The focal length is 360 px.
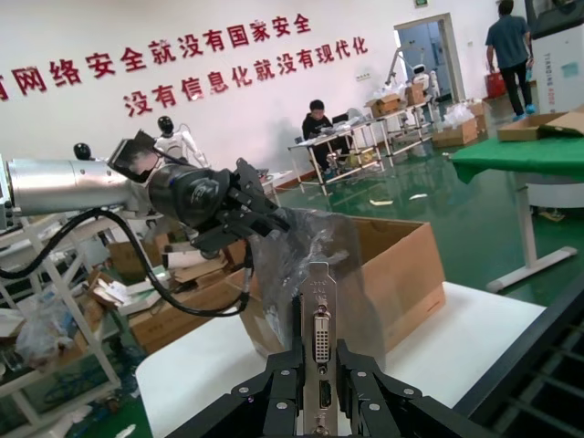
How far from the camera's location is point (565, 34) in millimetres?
1909

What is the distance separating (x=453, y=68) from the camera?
6007 mm

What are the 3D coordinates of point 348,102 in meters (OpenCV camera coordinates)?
(0.862, -1.890, 5.694)

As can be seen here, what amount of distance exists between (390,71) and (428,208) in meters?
3.692

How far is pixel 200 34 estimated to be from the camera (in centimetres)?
472.7

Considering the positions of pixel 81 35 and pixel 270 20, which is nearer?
pixel 81 35

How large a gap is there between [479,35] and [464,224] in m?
4.905

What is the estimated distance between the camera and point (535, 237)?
2.058 metres

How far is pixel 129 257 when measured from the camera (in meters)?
3.405

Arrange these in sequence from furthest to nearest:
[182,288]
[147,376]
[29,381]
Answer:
[182,288] → [29,381] → [147,376]

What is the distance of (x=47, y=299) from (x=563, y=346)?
2.135 meters

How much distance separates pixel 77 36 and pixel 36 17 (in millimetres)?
405

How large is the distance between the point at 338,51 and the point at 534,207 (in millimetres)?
4192

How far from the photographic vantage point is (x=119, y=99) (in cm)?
445.4

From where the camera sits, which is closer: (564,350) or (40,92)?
(564,350)

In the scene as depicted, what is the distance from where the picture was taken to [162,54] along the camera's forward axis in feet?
15.046

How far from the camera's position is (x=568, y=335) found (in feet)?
1.148

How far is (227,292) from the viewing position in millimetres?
1972

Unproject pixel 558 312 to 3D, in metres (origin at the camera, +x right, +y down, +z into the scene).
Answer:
(0.264, 0.091, 0.353)

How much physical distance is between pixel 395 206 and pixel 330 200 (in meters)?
1.053

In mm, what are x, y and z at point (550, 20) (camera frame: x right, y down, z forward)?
(1463, -1144, 2016)

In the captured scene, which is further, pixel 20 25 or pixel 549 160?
pixel 20 25

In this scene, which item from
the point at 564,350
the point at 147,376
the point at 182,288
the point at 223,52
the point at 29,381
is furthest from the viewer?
the point at 223,52
